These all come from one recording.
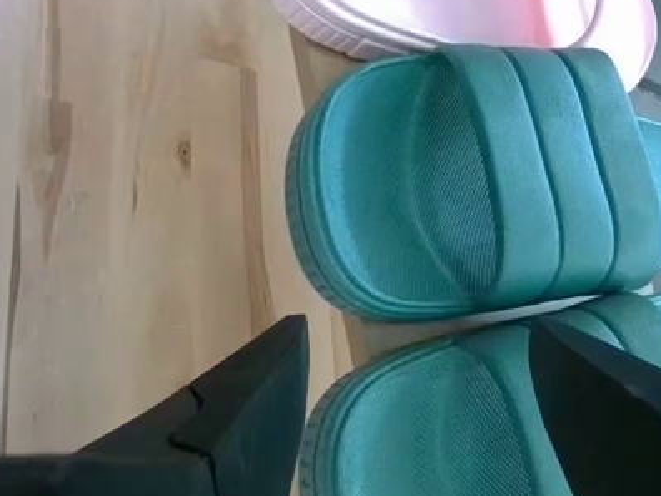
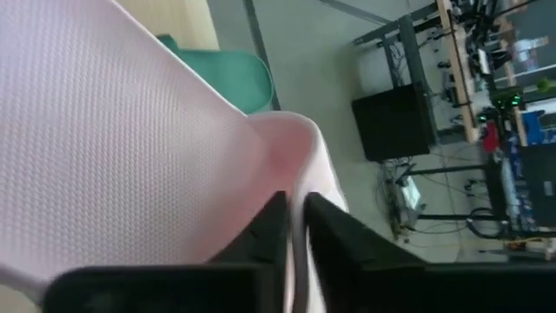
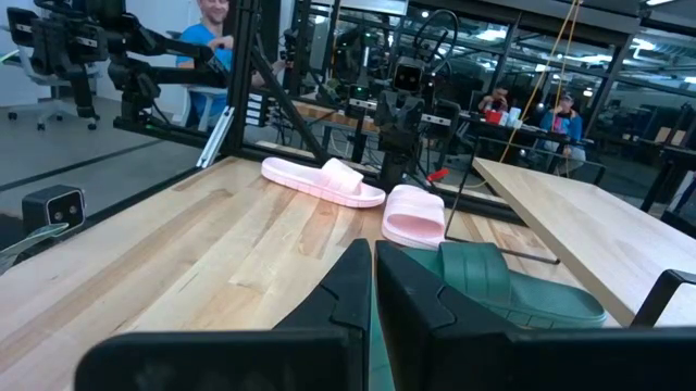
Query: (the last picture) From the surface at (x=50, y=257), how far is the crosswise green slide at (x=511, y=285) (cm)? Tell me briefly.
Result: Just about 49.4 centimetres.
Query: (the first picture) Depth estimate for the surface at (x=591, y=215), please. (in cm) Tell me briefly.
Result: The camera is 18.1 centimetres from the surface at (x=591, y=215).
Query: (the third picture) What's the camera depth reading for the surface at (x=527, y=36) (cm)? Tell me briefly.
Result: Its depth is about 411.6 centimetres.
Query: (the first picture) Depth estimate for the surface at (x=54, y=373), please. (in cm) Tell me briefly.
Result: The depth is 27.9 centimetres.
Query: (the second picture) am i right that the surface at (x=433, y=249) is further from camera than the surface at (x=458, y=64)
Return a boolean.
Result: True
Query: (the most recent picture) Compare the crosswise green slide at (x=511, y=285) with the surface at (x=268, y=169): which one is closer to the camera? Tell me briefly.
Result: Pretty sure it's the crosswise green slide at (x=511, y=285).
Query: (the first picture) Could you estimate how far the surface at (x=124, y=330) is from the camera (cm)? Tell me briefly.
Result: The surface at (x=124, y=330) sits about 29.9 centimetres away.
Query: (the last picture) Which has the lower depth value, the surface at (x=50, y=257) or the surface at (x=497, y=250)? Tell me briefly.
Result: The surface at (x=50, y=257).
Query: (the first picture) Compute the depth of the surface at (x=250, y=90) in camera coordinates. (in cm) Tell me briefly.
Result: Roughly 36.9 centimetres from the viewpoint.
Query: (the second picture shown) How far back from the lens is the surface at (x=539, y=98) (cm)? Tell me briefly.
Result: 394.1 centimetres, roughly.
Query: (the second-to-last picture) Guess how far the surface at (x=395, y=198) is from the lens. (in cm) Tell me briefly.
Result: Estimated at 289.8 centimetres.
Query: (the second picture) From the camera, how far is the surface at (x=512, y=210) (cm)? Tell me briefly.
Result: The camera is 234.9 centimetres from the surface at (x=512, y=210).
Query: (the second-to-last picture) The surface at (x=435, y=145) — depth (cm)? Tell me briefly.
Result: The camera is 233.7 centimetres from the surface at (x=435, y=145).
